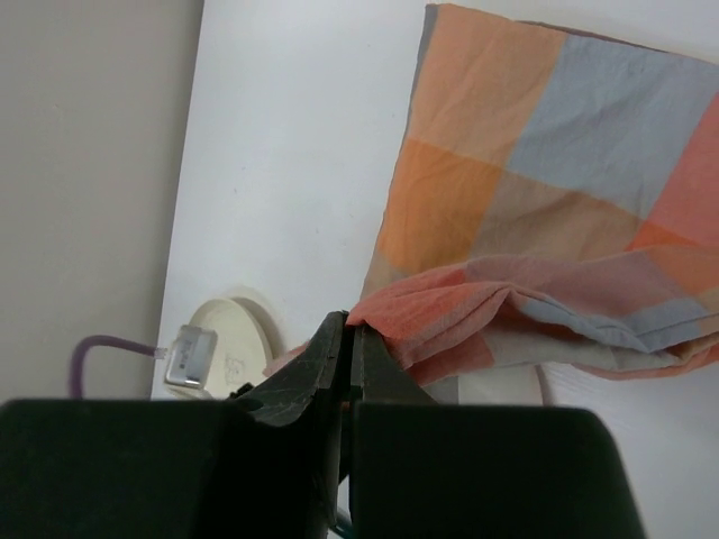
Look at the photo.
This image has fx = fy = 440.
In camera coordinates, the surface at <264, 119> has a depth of 0.557 m.
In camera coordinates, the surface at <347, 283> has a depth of 0.463 m.
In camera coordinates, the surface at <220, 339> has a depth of 0.611 m.
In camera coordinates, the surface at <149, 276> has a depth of 0.717 m.
